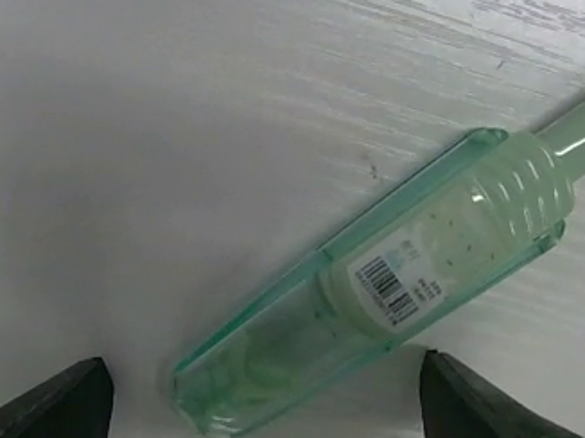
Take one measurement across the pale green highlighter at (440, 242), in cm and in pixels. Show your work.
Real span ≈ 2.6 cm
Edges: (401, 183), (476, 295)
Span in pixels = √((476 − 401)² + (295 − 183)²) = 135 px
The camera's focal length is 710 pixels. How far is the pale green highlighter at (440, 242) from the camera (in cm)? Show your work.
Distance = focal length × real span ÷ span in pixels = 710 × 2.6 ÷ 135 = 13.7 cm
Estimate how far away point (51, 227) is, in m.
0.143
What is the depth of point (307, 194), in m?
0.142
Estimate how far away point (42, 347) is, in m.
0.150
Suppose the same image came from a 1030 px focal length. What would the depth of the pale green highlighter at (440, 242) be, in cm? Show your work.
Distance = focal length × real span ÷ span in pixels = 1030 × 2.6 ÷ 135 = 19.8 cm
